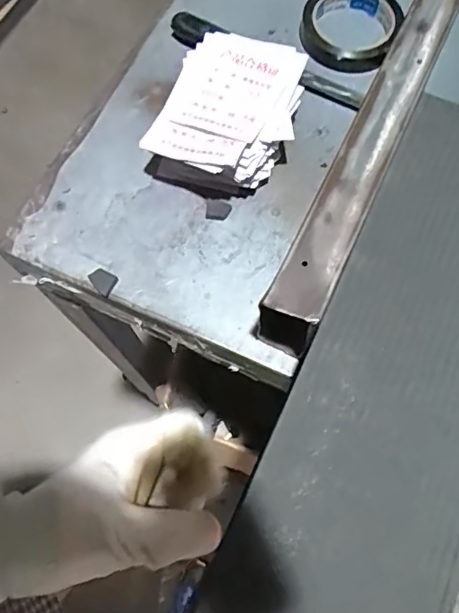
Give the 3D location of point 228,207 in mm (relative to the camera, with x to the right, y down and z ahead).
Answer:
(-1, -87, 447)

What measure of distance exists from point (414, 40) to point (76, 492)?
41.3 cm

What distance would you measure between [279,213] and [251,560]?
275mm

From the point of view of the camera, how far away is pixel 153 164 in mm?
455

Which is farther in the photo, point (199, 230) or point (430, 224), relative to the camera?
point (199, 230)

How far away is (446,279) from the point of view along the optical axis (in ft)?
1.167

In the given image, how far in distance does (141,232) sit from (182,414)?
0.651 ft

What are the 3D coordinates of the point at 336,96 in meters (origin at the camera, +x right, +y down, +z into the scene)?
(0.103, -0.201, 0.487)

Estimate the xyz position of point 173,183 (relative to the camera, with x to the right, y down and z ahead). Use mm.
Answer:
(-51, -111, 460)

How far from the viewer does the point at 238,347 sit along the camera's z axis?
1.342 ft

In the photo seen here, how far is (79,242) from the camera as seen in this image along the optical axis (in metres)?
0.439

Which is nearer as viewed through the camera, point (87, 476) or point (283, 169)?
point (87, 476)

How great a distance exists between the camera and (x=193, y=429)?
0.295m

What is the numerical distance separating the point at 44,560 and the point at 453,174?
0.366 metres

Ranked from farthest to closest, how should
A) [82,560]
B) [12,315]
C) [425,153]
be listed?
[12,315]
[425,153]
[82,560]

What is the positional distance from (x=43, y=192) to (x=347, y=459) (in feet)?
1.102

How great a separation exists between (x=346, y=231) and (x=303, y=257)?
0.123 feet

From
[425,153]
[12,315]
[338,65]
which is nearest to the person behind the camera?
[425,153]

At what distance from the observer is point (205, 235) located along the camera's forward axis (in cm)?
44.1

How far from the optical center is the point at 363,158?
14.66 inches

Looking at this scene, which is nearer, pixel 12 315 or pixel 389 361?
pixel 389 361

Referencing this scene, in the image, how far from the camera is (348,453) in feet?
1.037

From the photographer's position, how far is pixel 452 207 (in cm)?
37.3
